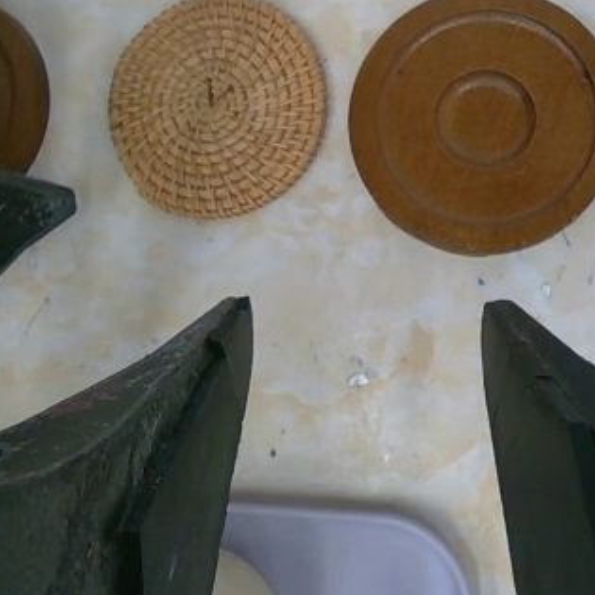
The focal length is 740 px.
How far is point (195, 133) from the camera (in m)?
0.32
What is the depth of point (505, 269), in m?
0.30
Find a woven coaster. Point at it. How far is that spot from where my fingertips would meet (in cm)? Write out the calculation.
Where the fingertips would meet: at (366, 316), depth ≈ 14.9 cm
Woven coaster: at (220, 87), depth ≈ 31.8 cm
Forward = object depth − fingertip depth = 31.8 − 14.9 = 16.9 cm
Right of the fingertips ≈ -6.7 cm
Down from the fingertips ≈ -7.5 cm
Total distance = √(forward² + right² + down²) = √(16.9² + (-6.7)² + (-7.5)²) = 19.7 cm
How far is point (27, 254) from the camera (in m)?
0.33
